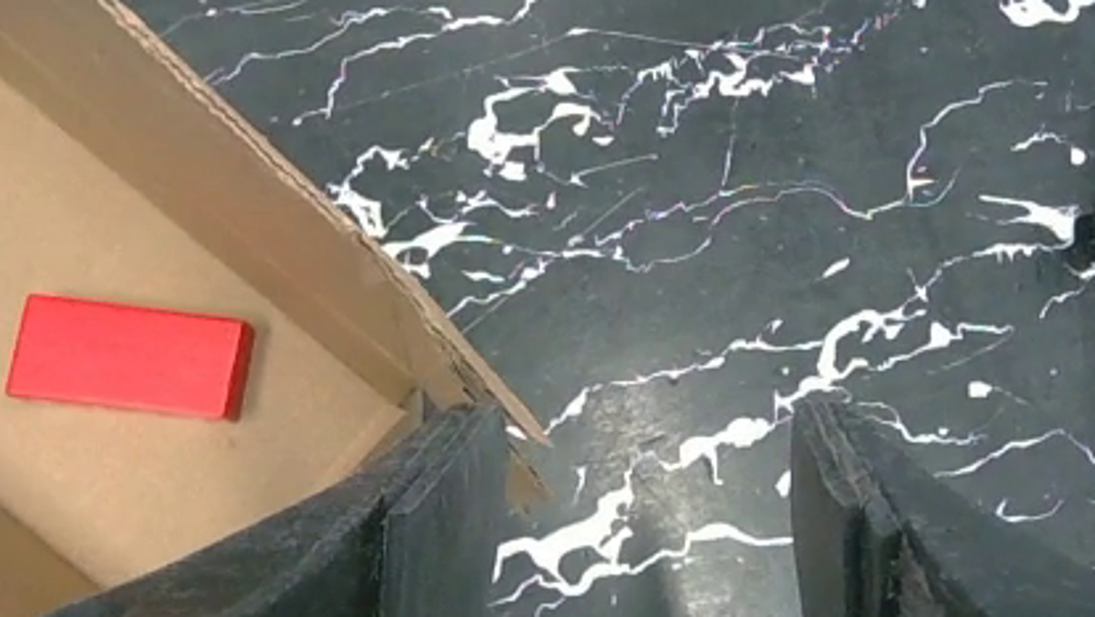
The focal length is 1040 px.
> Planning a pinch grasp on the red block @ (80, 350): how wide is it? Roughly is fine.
Measured across, the red block @ (80, 350) comes to 3 cm.
